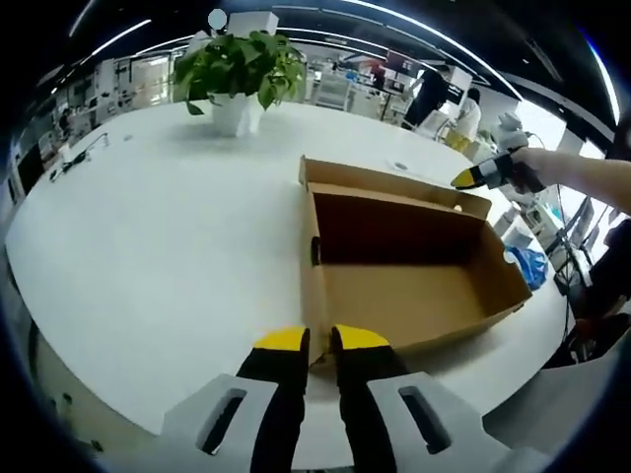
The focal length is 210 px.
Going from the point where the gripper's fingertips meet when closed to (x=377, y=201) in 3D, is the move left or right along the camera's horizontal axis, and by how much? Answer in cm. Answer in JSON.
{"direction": "right", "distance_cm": 6.2}

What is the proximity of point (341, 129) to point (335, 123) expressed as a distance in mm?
72

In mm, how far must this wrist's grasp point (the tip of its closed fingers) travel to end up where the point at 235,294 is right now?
123

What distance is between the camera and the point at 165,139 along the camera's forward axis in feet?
1.434

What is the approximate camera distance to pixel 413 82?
2513mm

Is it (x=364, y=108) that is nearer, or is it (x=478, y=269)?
(x=478, y=269)

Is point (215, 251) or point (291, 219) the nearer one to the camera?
point (215, 251)

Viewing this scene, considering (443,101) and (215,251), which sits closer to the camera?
(215,251)

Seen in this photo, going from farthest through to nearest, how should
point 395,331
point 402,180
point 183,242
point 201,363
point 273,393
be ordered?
point 402,180 > point 183,242 > point 395,331 > point 201,363 > point 273,393

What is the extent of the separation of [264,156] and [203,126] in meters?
0.323

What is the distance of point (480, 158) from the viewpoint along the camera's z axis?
3180mm

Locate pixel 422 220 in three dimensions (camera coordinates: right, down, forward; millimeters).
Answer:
(127, -19, 245)

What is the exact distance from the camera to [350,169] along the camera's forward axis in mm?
355

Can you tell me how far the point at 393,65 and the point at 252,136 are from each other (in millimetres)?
3198

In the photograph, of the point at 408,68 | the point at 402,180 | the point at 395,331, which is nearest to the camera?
the point at 395,331

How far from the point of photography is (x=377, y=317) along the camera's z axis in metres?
0.214

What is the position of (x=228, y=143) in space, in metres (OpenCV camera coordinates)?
(-0.239, -0.231, 0.450)

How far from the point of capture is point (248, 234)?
0.876 feet

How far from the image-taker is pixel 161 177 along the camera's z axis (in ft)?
1.028

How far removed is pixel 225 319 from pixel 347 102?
3211 millimetres

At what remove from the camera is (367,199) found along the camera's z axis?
217 mm

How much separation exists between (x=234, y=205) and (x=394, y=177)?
0.293 metres

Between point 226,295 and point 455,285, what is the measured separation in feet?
1.041

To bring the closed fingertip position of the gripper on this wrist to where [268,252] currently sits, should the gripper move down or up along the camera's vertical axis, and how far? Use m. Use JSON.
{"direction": "up", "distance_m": 0.028}

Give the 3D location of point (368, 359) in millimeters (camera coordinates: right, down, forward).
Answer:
(19, 52, 74)

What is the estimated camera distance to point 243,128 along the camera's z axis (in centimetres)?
47.6

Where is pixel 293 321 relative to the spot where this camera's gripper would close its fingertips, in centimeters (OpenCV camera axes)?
(-2.8, 3.8, 7.5)
